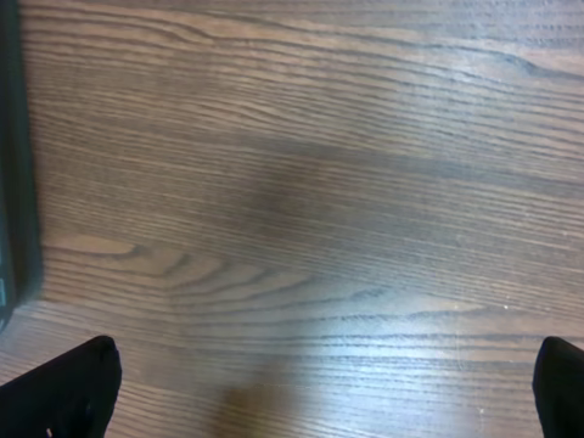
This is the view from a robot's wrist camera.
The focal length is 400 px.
Q: Checking: how far is the surface at (346,297) from my camera right now?
A: 280 millimeters or so.
Q: Depth reading at the surface at (565,29)?
A: It's about 213 millimeters away.
Q: If I'm looking through this camera, how far away is the surface at (158,288)?
A: Roughly 312 millimeters.
Q: How far away does the surface at (503,413) sit from the point where this was shot?
A: Somewhere near 275 millimeters.
